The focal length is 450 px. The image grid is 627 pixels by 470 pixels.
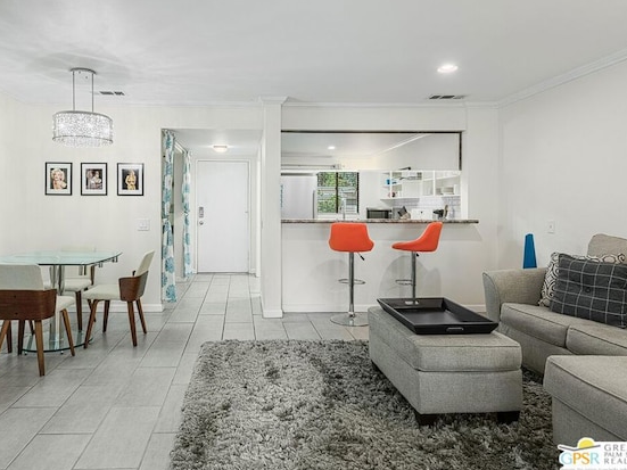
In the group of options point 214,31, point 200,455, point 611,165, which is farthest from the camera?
point 611,165

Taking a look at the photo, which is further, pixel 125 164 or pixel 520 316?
pixel 125 164

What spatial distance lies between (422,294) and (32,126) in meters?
4.88

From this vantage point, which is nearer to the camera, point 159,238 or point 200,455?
point 200,455

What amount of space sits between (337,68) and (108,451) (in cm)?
334

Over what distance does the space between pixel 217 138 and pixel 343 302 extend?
9.28 ft

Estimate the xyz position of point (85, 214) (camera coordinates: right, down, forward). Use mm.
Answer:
(-2621, -236, 5040)

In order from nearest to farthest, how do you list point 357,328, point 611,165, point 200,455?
point 200,455 → point 611,165 → point 357,328

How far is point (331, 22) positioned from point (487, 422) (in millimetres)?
2620

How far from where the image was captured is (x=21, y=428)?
2.36 m

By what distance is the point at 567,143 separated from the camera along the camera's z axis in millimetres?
4207

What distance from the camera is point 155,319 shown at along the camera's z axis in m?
4.88

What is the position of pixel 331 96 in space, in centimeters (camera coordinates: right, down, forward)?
(20, -152, 489)

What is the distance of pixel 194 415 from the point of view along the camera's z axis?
2.47 metres

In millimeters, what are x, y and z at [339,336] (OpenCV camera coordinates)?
(245, 959, 4229)

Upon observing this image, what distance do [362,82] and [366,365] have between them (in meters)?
2.69

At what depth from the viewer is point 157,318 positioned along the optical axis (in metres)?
4.93

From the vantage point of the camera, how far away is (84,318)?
4.86 metres

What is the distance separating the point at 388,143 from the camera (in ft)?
17.7

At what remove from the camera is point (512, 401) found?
2.42m

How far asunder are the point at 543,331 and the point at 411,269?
7.32 feet

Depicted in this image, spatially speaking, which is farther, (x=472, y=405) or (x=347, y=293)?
(x=347, y=293)

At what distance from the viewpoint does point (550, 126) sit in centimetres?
443
